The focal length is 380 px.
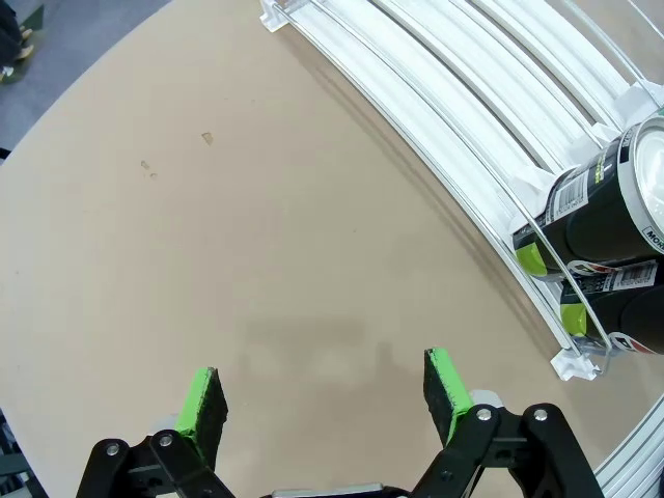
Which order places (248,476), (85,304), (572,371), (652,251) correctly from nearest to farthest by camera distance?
(652,251)
(572,371)
(248,476)
(85,304)

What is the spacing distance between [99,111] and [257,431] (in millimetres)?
319

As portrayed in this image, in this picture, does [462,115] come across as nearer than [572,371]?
No

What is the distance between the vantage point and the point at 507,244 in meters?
0.229

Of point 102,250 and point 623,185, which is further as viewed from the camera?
point 102,250

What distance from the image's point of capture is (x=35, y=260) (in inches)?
11.12

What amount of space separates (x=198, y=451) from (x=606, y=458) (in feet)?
0.987

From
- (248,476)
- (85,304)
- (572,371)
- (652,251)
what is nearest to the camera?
(652,251)

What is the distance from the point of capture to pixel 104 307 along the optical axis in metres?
0.267

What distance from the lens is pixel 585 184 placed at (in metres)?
0.134

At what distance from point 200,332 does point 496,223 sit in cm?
21.9

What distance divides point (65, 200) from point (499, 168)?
0.368 meters

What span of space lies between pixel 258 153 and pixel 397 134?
10.3 centimetres

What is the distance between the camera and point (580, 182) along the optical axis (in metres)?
0.141

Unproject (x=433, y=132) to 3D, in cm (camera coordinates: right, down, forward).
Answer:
(7.2, -8.6, 25.1)

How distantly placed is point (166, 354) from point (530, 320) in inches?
10.44

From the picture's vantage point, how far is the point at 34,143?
30.4 cm

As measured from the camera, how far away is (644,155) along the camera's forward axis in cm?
10.3

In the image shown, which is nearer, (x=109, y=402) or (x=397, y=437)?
(x=397, y=437)

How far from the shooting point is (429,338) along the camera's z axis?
241mm

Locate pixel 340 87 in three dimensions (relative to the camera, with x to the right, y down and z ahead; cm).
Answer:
(0.8, -12.8, 27.1)

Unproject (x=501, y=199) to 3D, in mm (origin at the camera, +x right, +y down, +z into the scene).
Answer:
(116, -36, 237)

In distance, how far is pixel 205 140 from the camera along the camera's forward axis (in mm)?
277
